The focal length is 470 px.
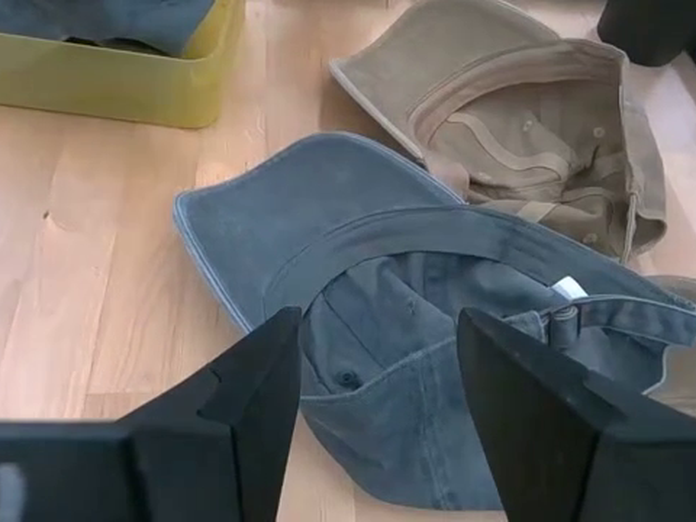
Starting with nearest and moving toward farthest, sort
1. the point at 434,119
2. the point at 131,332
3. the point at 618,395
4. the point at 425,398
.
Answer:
the point at 618,395, the point at 425,398, the point at 131,332, the point at 434,119

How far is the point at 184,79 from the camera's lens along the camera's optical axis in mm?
305

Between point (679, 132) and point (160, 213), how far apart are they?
0.450 m

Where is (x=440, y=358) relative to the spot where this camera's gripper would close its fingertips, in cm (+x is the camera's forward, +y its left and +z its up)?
(11.0, -3.6, -2.7)

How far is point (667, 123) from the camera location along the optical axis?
435 mm

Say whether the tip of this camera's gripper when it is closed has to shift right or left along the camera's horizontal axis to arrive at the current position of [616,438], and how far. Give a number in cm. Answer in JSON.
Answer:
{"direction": "right", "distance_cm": 2.5}

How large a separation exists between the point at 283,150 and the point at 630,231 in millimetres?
234

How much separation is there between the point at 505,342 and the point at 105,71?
0.312 metres

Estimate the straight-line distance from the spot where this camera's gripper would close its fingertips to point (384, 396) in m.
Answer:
0.110

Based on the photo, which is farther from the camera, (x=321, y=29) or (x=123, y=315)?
(x=321, y=29)

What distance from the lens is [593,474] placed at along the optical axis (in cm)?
6.0

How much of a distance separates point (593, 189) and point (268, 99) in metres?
0.258

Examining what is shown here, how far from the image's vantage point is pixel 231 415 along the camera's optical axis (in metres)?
0.061

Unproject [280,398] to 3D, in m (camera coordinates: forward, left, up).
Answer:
(0.085, 0.012, -0.025)

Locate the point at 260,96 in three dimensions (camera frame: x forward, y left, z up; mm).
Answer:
(377, 71, 133)

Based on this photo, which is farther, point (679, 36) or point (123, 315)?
point (679, 36)

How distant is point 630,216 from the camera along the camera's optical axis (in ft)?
1.005

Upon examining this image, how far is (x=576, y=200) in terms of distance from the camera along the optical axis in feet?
1.127

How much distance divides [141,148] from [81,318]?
0.131 meters

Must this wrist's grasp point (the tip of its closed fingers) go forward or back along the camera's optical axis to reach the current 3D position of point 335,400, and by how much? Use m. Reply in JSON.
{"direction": "forward", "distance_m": 0.092}

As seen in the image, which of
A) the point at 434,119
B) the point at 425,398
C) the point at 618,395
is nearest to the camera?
the point at 618,395

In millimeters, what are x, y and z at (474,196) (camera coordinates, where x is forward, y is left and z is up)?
(336, -89, 46)

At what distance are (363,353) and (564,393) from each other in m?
0.217

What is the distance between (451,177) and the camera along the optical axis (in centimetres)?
31.9

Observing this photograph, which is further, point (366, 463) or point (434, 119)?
point (434, 119)

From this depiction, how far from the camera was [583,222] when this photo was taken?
1.053 ft

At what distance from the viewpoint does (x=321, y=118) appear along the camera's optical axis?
375 millimetres
